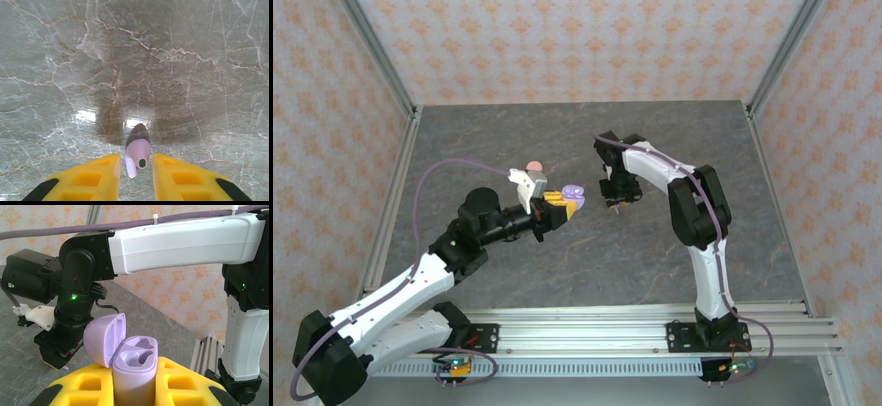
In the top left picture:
**Question:** Before grasping the lilac earbud located at (137, 154), what lateral and vertical alignment move is needed? No need to be exact. Don't use digits.
**Answer:** one millimetre to the right, five millimetres up

**Question:** I want to know how far the lilac earbud located at (137, 154) is from the camera. No need to be exact. Don't use digits.
**Answer:** ninety-one millimetres

